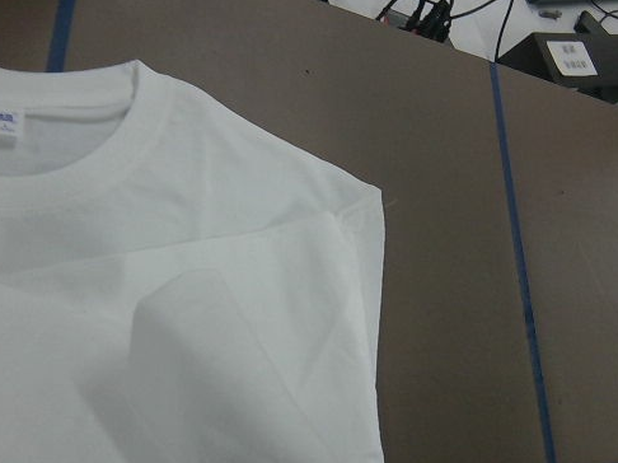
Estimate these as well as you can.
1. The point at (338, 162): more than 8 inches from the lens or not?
yep
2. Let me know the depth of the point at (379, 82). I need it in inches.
20.5 inches from the camera.
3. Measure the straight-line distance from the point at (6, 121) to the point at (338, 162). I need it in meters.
approx 0.234 meters
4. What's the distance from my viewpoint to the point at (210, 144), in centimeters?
The point at (210, 144) sits about 41.7 centimeters away.
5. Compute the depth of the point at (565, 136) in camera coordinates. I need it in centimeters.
Approximately 63.0 centimeters.
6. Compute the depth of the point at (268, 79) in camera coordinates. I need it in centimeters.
About 46.3 centimeters.
